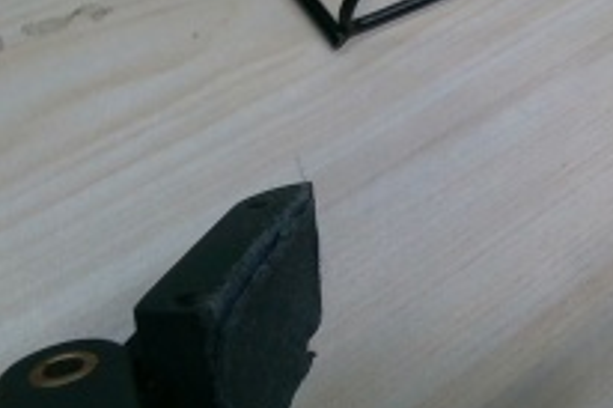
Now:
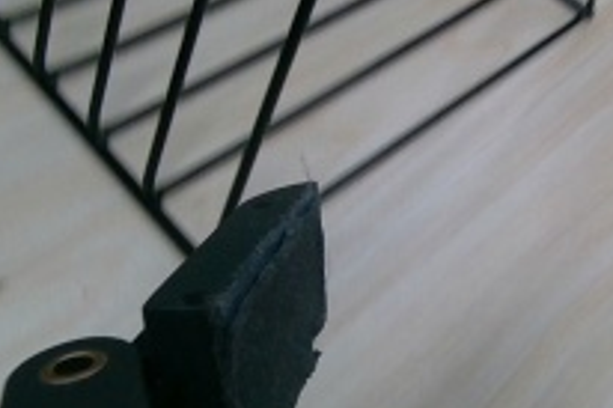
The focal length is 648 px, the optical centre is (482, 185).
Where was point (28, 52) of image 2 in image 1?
out of view
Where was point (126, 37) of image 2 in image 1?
out of view
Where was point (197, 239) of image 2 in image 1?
[324, 4]
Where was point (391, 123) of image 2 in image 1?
out of view
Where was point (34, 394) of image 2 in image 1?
on the gripper
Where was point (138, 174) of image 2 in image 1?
out of view
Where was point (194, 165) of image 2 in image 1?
out of view
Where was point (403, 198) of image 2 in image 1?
[558, 1]
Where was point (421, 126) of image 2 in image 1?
out of view
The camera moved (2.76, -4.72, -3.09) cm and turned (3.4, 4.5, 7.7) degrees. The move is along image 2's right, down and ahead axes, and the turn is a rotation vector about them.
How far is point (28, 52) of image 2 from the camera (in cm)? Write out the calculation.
Same point in image 1: out of view, so can't triangulate
Estimated depth ≈ 22.7 cm
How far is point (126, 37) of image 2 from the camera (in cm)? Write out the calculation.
Same point in image 1: out of view, so can't triangulate
Estimated depth ≈ 23.7 cm
